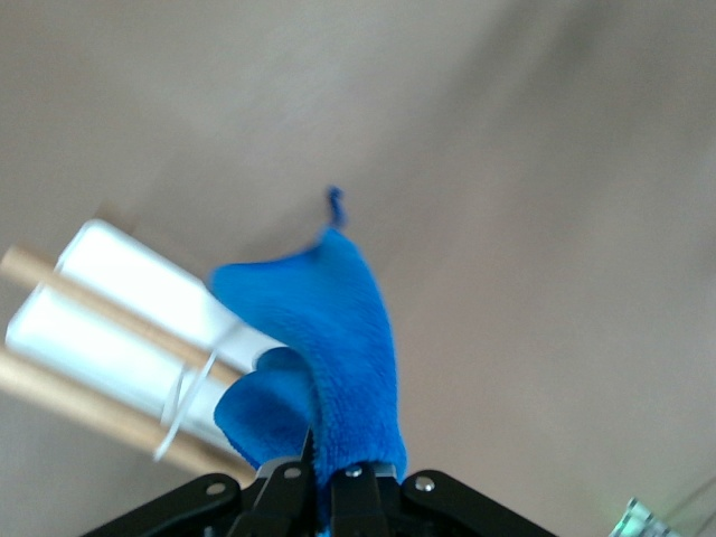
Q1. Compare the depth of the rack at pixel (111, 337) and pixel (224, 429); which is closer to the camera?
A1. pixel (224, 429)

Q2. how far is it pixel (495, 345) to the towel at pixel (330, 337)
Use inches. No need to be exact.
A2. 14 in

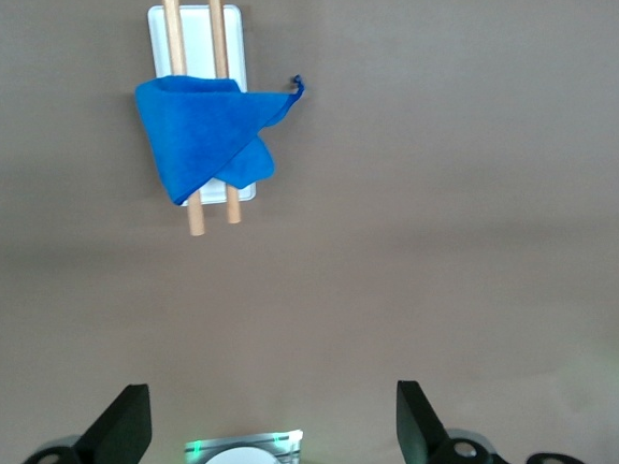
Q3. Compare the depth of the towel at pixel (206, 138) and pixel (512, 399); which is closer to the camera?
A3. the towel at pixel (206, 138)

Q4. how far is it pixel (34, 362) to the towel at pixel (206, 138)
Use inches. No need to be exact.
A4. 17 in

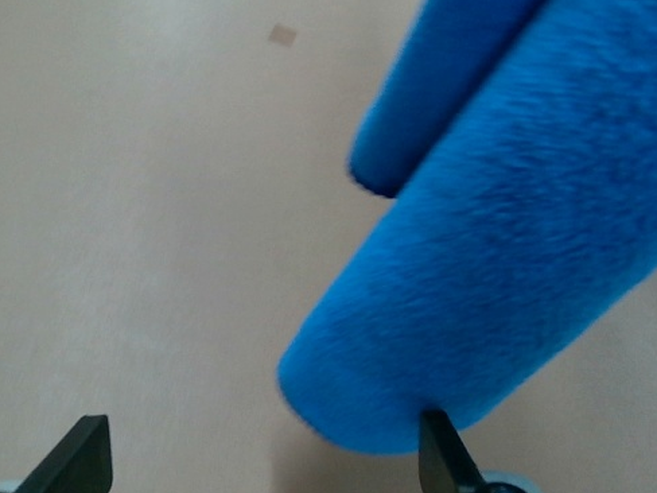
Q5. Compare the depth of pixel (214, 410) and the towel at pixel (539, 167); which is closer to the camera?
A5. the towel at pixel (539, 167)

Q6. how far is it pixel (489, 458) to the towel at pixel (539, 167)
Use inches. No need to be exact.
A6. 11 in

